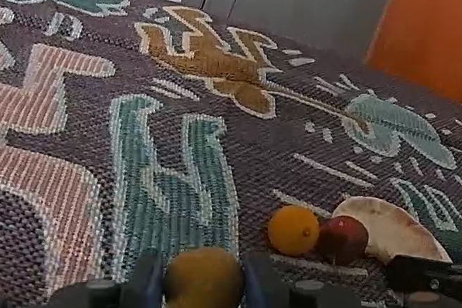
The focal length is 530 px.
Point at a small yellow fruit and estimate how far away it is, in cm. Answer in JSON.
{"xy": [293, 227], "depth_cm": 24.1}
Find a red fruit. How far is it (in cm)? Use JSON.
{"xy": [341, 243], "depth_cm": 24.7}
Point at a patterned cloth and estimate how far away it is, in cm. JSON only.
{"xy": [18, 131], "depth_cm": 25.6}
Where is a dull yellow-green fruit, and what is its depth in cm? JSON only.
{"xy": [203, 278], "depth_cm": 13.1}
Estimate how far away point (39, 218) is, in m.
0.210
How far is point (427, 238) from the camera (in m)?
0.273
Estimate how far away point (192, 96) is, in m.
0.348
